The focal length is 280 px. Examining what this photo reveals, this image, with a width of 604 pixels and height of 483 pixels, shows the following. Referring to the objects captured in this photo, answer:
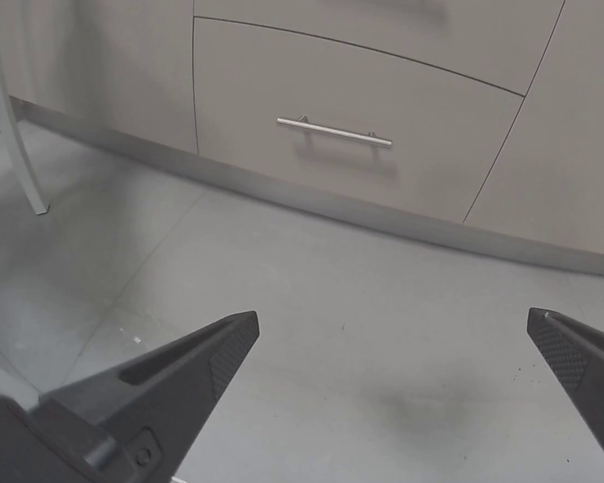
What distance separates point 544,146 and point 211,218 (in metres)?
0.559

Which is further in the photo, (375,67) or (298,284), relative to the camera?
(298,284)

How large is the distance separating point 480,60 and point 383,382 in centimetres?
42.0

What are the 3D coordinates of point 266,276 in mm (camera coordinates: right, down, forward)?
(-55, 55, 466)

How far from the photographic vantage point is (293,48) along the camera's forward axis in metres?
0.301

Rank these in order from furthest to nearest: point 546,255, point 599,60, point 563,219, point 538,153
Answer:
point 546,255
point 563,219
point 538,153
point 599,60

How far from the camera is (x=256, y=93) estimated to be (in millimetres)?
361

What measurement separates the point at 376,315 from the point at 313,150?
0.857 ft

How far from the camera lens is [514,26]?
190 mm

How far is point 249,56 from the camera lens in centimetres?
32.7

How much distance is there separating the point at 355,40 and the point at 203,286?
399 mm

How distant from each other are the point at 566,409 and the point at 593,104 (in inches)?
17.78

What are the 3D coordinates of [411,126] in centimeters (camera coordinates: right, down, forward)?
(13.6, -14.4, 32.2)

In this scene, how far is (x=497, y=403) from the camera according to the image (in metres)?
0.322

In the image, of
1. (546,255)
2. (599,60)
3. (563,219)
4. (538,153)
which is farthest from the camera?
(546,255)

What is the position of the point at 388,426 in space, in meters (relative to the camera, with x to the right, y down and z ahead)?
(0.091, 0.231, 0.320)

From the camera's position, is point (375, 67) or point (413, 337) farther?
point (413, 337)

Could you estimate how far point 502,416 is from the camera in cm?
30.9

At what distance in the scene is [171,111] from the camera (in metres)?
0.431

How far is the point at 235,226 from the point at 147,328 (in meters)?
0.227

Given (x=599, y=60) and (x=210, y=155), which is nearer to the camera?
(x=599, y=60)

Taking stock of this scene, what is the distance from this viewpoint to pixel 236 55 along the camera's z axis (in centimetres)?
33.2

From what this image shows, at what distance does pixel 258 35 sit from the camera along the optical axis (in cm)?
30.3
